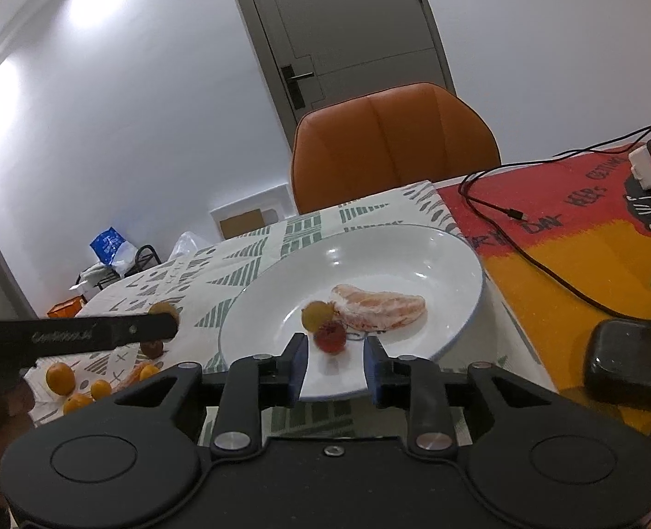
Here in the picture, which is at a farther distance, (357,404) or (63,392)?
(63,392)

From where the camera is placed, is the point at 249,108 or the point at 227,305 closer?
the point at 227,305

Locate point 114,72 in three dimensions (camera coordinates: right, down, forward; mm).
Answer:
(-1198, -1072, 1442)

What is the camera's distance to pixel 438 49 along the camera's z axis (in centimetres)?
139.9

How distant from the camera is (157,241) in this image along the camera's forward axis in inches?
75.31

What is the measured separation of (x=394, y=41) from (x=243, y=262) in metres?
1.497

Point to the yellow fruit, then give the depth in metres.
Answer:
[316,315], 0.261 metres

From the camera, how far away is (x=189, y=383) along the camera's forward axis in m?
0.078

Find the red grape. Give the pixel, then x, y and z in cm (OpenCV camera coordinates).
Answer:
(330, 336), at (0.3, 5.0, 23.7)

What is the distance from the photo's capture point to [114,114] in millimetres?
1558

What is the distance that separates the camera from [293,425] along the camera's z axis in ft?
0.676

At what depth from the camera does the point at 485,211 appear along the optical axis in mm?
381

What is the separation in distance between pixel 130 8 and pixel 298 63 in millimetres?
1065

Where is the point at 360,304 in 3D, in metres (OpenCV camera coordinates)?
(0.026, 0.030, 0.256)

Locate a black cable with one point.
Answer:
[554, 273]

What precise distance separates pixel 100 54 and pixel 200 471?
2.223 metres

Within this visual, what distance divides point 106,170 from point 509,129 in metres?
2.113

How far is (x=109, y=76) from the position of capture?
145.0 centimetres

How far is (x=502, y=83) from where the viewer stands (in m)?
1.008

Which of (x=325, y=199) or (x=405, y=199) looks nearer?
(x=405, y=199)

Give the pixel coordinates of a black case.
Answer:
(633, 361)
